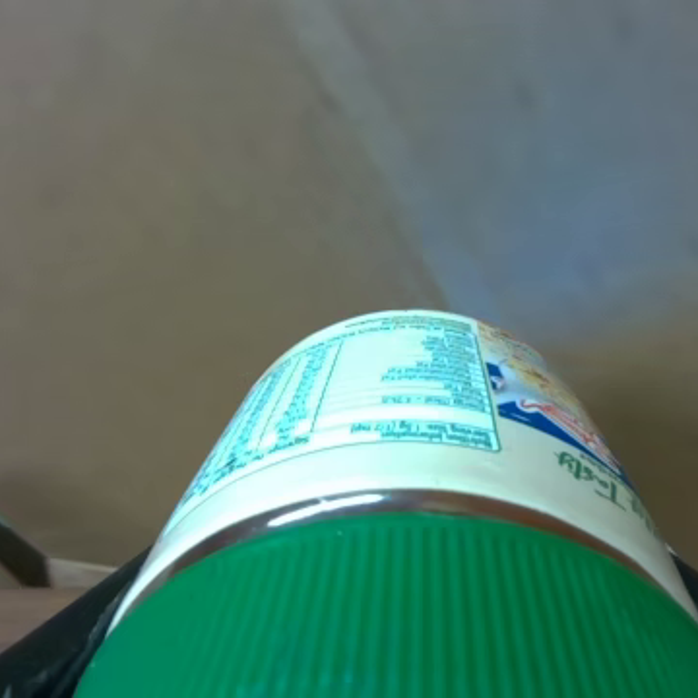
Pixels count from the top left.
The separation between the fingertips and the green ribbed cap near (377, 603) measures 4.2 centimetres.
